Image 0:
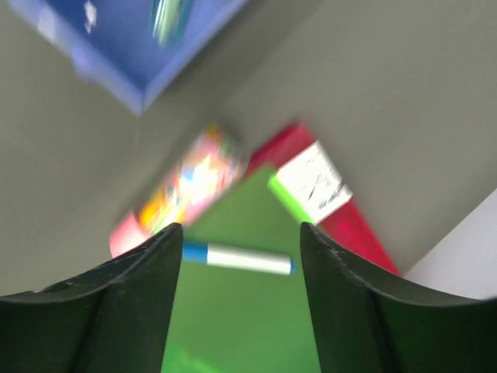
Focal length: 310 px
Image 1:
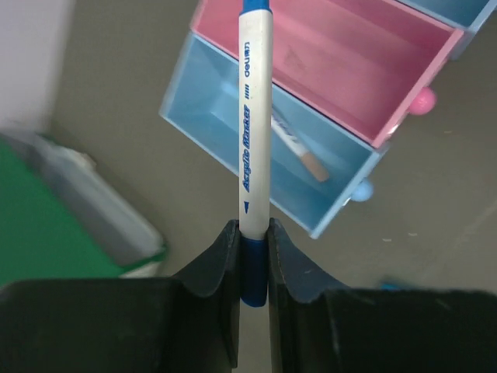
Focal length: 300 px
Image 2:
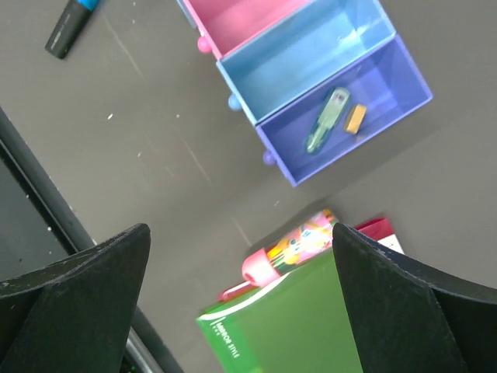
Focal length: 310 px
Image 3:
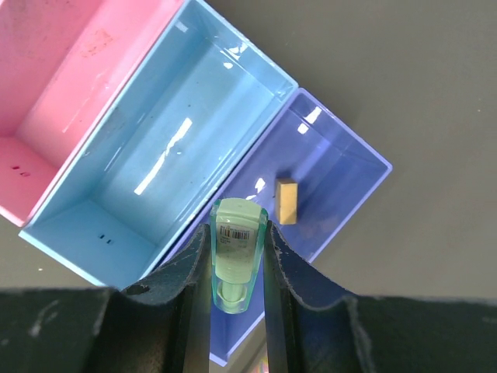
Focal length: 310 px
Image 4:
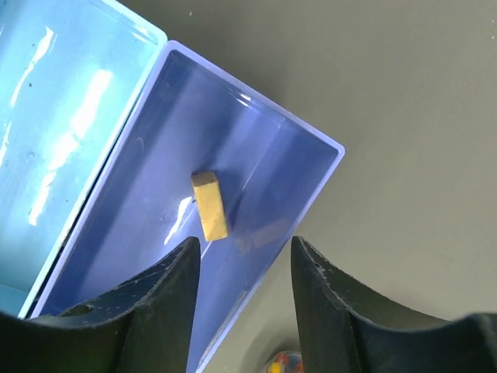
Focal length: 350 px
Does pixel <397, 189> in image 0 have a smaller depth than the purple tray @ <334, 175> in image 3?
No
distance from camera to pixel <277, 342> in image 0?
13.8 in
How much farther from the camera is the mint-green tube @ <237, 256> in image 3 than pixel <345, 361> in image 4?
3.0 in
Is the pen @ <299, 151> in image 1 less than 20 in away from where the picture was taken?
Yes
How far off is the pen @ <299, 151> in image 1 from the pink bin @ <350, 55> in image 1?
3.5 in
